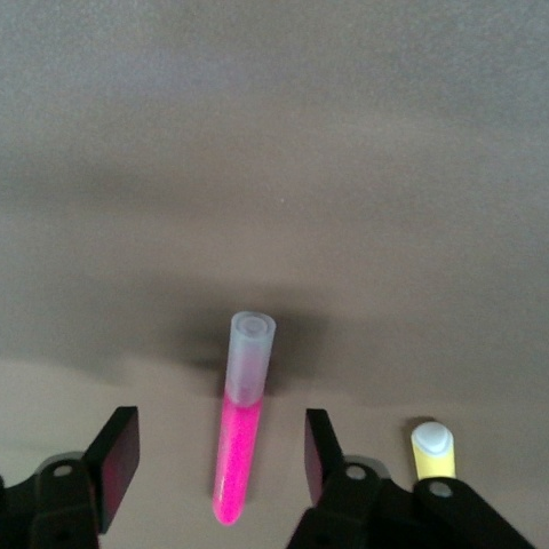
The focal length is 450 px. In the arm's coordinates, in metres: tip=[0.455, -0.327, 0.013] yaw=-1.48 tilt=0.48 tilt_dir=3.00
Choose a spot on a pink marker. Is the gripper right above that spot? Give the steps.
Pink marker: at (236, 458)
Going straight down, the gripper lands at: (226, 415)
Offset right in the picture ≈ 0.003 m
Offset up in the picture ≈ -0.028 m
Picture right, in the arm's axes = (cos(yaw), sin(yaw)) = (cos(-1.48), sin(-1.48)) = (0.091, -0.996)
Picture up, in the arm's axes = (-sin(yaw), cos(yaw)) = (0.996, 0.091)
Move = offset right * picture right + offset up * picture up = 0.003 * (0.091, -0.996) + (-0.028) * (0.996, 0.091) = (-0.028, -0.006) m
Goal = tip + move = (0.455, -0.327) + (-0.028, -0.006) = (0.427, -0.333) m
Distance to move = sqrt((-0.028)^2 + (-0.006)^2) = 0.029 m
Lined up (within 0.02 m)? 0.029 >= 0.02, so no
